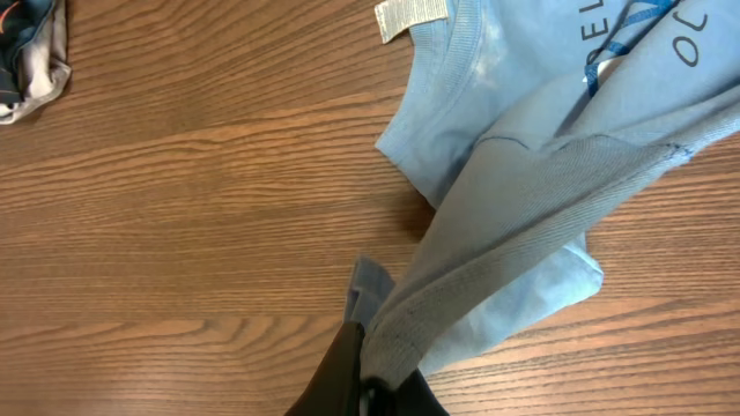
Q1. Camera distance of the spot at pixel <234, 50>?
1) 18.3 centimetres
2) 28.2 centimetres
A1. 2

Q2. Is the spot at pixel <217, 351> farther from the camera than the spot at pixel <427, 21>, or is it the other way around?
1) the spot at pixel <427, 21>
2) the spot at pixel <217, 351>
A2. 2

Q3. what depth is the spot at pixel <505, 355> at
1) 27.3 centimetres
2) 69.9 centimetres
3) 17.1 centimetres
4) 43.7 centimetres
A3. 1

Q4. Tell me how far into the scene the spot at pixel <347, 209> sits, measured from the camera.
1) 9.9 centimetres
2) 19.9 centimetres
3) 14.0 centimetres
4) 28.2 centimetres
A4. 4

Q5. I'm checking: the spot at pixel <179, 351> further than 90 centimetres from the camera?
1) No
2) Yes
A5. 1

Q6. Please estimate how far the spot at pixel <302, 283> lies from the spot at pixel <217, 351>.
1) 11.1 centimetres
2) 41.3 centimetres
3) 21.4 centimetres
A6. 1

